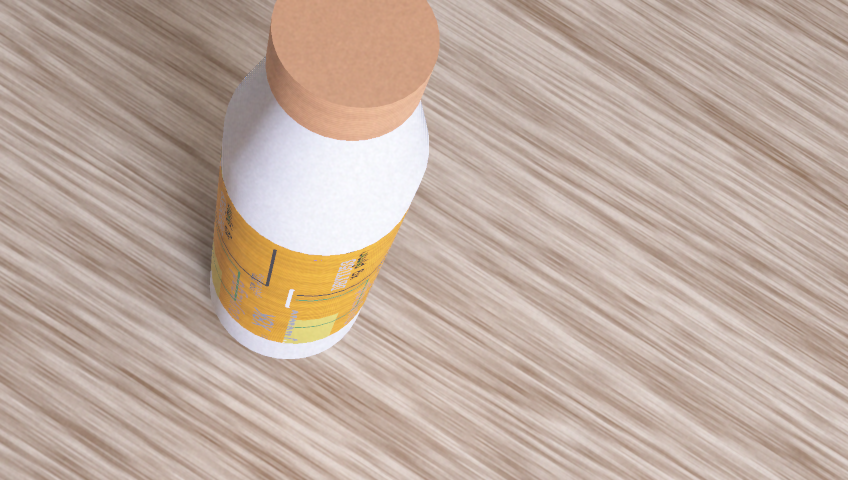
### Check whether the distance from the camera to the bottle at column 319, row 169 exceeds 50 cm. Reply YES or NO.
NO.

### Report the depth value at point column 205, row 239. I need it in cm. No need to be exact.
About 33 cm.

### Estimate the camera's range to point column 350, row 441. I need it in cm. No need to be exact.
About 32 cm.

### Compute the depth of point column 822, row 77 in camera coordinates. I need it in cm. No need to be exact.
About 39 cm.

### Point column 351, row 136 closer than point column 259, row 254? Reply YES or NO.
YES.

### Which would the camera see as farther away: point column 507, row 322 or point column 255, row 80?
Point column 507, row 322.

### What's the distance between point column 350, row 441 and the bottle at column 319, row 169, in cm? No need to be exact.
About 12 cm.

